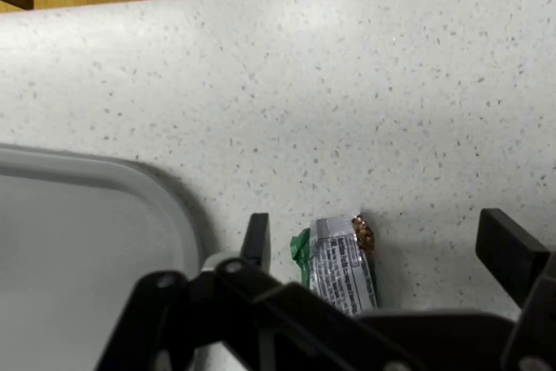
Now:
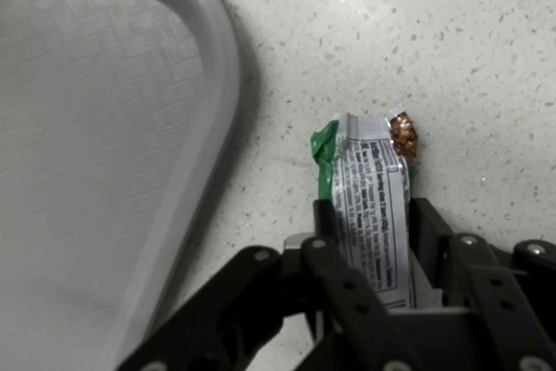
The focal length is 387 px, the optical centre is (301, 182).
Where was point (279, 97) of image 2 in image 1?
[231, 231]
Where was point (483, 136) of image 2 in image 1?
[395, 216]
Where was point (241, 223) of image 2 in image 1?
hidden
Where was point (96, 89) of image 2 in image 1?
[97, 265]
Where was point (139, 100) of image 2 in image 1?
[130, 264]
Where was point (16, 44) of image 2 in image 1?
[32, 250]
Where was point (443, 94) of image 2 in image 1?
[353, 194]
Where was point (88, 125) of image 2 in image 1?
[100, 292]
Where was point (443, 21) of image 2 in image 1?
[334, 143]
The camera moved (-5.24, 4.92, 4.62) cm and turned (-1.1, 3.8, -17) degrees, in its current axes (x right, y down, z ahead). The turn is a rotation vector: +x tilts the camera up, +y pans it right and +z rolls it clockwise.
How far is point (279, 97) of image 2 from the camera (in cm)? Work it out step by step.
In image 1: (231, 231)
Lens distortion: small
Without the rotation = (231, 231) rotated by (1.1, -3.8, 17) degrees = (194, 198)
Shift in y = 198 - 97 = 101 px
Pixels from centre = 198 - 182 = 16 px
Depth = (focal length * move down - pixels from centre * move ahead) / shift = (387 * 4.92 - 16 * 4.62) / 101 = (1904.04 - 73.92) / 101 = 1830.12 / 101 = 18.1 cm
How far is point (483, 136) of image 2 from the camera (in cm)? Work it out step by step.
In image 1: (395, 216)
Lens distortion: small
Without the rotation = (395, 216) rotated by (1.1, -3.8, 17) degrees = (356, 230)
Shift in x = 356 - 483 = -127 px
Pixels from centre = 356 - 301 = 55 px
Depth = (focal length * move right - pixels from centre * move ahead) / shift = (387 * (-5.24) - 55 * 4.62) / (-127) = (-2027.88 - 254.1) / (-127) = -2281.98 / (-127) = 18.0 cm
